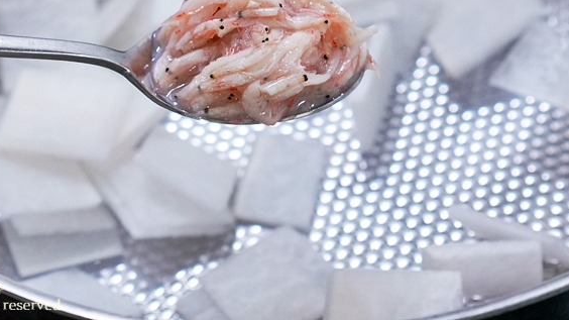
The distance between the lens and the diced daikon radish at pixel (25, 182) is 15 inches.
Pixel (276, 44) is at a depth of 14 inches.
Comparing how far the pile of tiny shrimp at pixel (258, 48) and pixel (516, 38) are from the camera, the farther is pixel (516, 38).
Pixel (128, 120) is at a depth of 16 inches.
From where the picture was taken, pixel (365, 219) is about 15 inches away.
